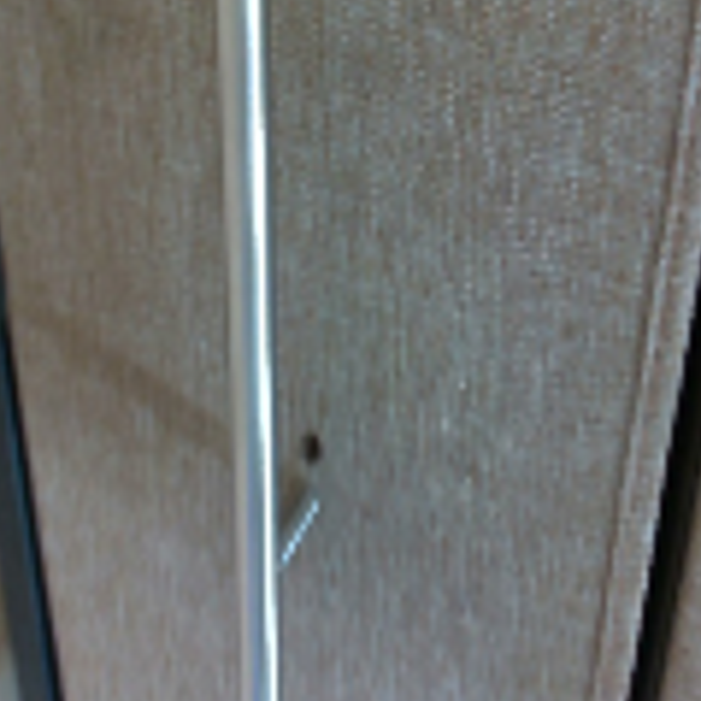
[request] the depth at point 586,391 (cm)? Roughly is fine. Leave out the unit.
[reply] 18
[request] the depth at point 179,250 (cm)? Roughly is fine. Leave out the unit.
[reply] 21
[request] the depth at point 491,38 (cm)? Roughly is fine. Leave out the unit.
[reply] 17
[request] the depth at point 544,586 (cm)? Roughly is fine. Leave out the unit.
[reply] 20
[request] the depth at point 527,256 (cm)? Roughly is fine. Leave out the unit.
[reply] 18
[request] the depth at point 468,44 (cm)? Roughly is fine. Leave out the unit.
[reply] 17
